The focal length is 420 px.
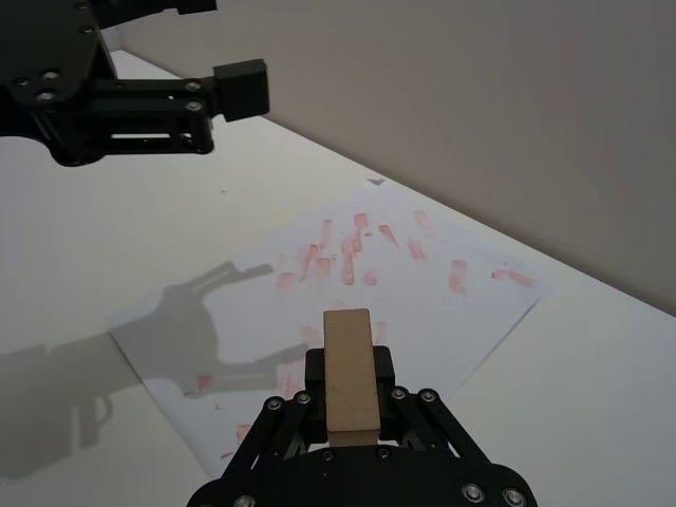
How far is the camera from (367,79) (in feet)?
1.401

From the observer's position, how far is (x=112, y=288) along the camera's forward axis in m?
0.323

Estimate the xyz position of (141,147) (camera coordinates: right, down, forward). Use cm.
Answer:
(-7.7, -4.1, 15.9)

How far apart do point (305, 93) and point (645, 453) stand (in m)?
0.449

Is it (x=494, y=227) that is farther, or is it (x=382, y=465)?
(x=494, y=227)

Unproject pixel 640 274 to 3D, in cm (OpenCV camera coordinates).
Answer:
(25.8, 1.8, 35.3)

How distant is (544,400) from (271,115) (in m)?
0.438

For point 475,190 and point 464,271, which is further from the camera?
point 475,190

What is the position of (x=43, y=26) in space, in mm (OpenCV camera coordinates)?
(-110, -84, 153)

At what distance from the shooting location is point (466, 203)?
1.387 ft

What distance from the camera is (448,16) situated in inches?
13.86

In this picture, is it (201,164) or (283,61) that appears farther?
(283,61)

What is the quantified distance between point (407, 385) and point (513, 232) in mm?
209

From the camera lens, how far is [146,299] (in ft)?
1.040

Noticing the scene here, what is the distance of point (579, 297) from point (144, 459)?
13.50 inches

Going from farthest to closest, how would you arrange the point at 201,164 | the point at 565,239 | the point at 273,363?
the point at 201,164 → the point at 565,239 → the point at 273,363

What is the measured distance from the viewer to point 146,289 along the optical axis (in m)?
0.324

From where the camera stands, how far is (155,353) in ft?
0.937

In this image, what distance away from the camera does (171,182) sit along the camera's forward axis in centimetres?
42.0

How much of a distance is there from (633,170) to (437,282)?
175 millimetres

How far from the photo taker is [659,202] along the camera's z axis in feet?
1.054

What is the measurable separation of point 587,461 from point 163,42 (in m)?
0.690

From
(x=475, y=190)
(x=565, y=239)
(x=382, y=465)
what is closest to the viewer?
(x=382, y=465)
